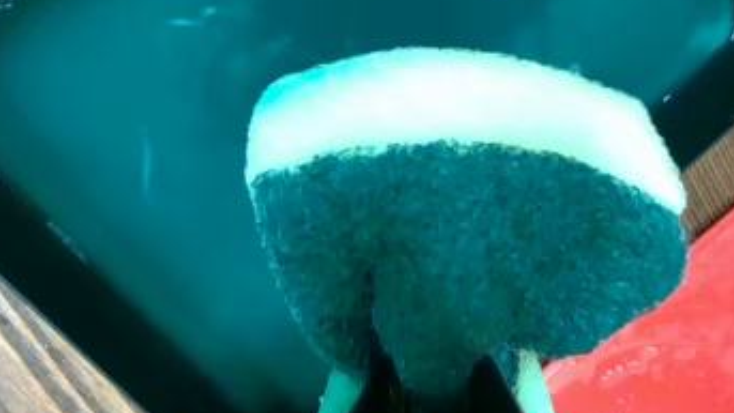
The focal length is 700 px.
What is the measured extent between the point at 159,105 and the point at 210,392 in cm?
10.0

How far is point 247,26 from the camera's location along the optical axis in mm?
233

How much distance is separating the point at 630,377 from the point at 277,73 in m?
0.195

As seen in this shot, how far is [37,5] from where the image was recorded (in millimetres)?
219

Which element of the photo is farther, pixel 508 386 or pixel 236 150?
pixel 236 150

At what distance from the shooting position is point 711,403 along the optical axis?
0.307 metres

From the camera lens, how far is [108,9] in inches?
8.81

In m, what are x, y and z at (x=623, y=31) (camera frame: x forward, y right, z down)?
(0.258, 0.100, -0.068)

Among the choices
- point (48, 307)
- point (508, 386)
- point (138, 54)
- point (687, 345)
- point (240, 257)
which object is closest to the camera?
point (508, 386)

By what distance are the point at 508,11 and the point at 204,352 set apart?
163 mm

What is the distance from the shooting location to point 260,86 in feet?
0.781

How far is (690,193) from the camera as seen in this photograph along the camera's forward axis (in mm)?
283

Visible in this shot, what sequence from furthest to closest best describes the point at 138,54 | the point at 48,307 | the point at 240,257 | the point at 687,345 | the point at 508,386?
the point at 687,345 > the point at 240,257 > the point at 138,54 > the point at 48,307 > the point at 508,386

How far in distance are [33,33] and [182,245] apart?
0.082m

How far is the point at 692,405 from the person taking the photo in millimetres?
305

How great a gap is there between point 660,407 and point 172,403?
204 mm

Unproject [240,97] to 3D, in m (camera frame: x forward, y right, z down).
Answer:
(0.238, -0.042, -0.037)

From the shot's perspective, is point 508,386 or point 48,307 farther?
point 48,307

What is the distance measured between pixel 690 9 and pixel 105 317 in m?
0.241

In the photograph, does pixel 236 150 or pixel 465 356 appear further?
pixel 236 150

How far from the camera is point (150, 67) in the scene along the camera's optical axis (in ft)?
0.756

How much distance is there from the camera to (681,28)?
0.262m

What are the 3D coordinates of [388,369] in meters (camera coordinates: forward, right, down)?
(0.091, 0.003, 0.021)
